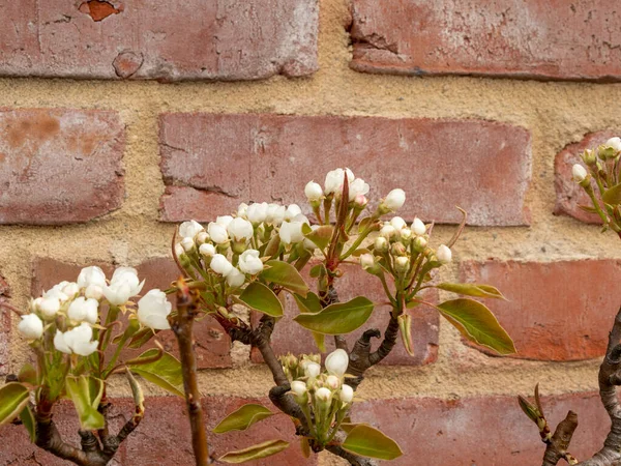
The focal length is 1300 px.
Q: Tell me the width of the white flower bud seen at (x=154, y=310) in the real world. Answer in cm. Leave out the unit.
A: 1.7
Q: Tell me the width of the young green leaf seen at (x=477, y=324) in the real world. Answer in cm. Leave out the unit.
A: 1.9
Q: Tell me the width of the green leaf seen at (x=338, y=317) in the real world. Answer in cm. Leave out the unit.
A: 1.6
